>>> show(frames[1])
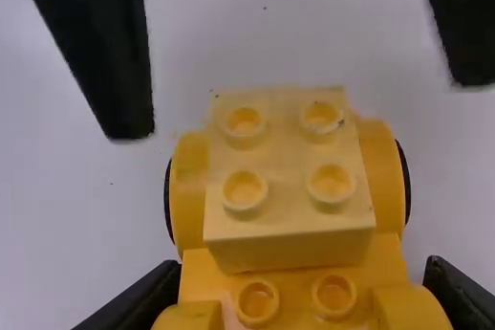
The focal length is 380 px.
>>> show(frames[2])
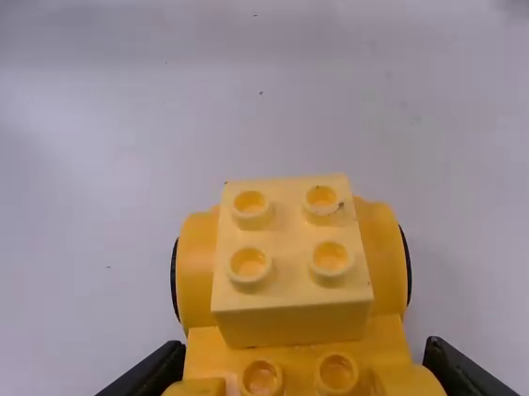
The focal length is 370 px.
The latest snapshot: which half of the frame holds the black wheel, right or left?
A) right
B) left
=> B) left
